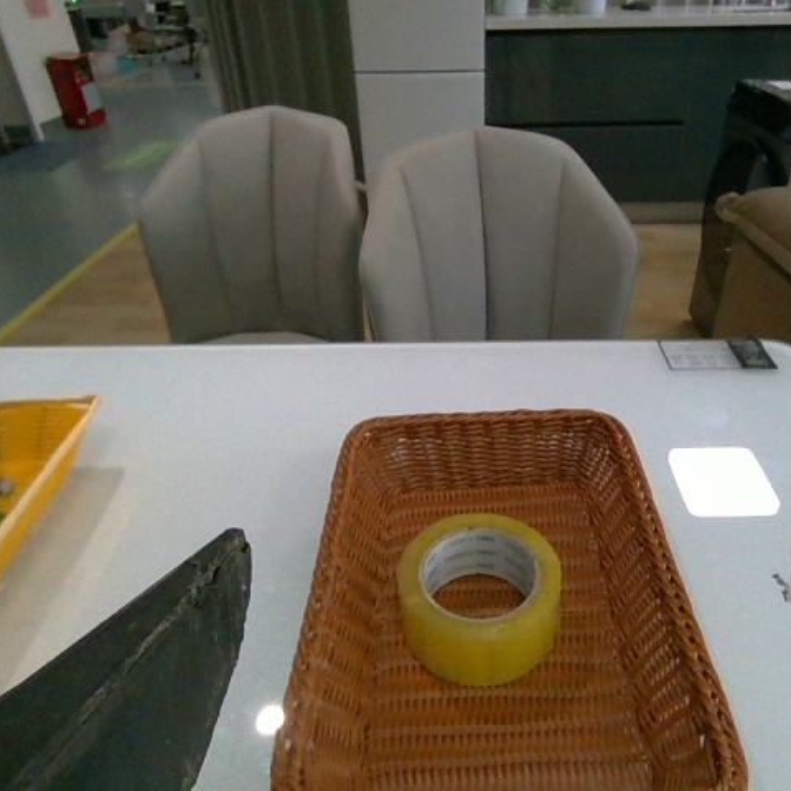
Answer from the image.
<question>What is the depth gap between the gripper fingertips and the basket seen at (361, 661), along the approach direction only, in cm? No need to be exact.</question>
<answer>21 cm</answer>
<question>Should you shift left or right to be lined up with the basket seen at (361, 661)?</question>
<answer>left</answer>
